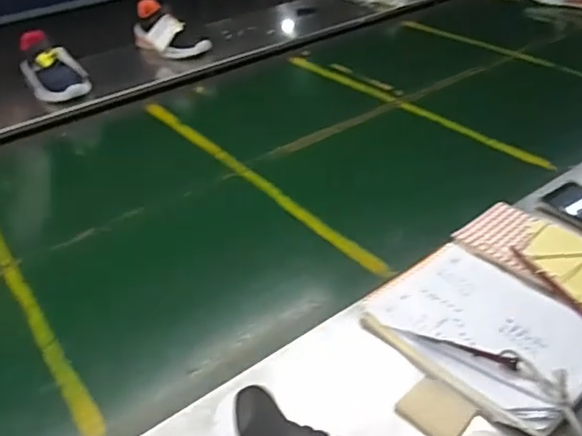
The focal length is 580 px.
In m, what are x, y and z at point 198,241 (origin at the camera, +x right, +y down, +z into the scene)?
(-0.140, 0.036, 0.906)

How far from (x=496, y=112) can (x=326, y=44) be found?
0.468 metres

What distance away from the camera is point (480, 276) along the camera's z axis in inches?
24.10

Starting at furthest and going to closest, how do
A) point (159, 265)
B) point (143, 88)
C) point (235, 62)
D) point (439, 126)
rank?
1. point (235, 62)
2. point (143, 88)
3. point (439, 126)
4. point (159, 265)

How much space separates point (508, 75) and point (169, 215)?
926 millimetres

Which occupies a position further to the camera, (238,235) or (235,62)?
(235,62)

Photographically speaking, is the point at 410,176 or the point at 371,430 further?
the point at 410,176

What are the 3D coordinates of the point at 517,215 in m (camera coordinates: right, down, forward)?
(0.282, -0.003, 0.705)

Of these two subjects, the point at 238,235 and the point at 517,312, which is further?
the point at 238,235

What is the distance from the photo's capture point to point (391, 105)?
3.560 ft

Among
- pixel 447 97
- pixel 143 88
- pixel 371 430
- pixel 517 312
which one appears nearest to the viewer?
pixel 371 430

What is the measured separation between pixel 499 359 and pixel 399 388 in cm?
9.4

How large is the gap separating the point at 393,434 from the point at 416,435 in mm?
20

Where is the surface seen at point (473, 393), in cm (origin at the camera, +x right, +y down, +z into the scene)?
(15.9, 15.3, 49.7)

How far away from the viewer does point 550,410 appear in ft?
1.519

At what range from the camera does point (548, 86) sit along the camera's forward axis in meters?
1.315

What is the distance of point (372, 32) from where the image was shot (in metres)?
1.487

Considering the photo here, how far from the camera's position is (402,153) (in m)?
0.949

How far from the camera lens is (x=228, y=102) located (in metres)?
1.507

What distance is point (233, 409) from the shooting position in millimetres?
427

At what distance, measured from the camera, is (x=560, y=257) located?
24.85 inches

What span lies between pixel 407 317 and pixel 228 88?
1074 mm

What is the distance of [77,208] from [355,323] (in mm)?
859
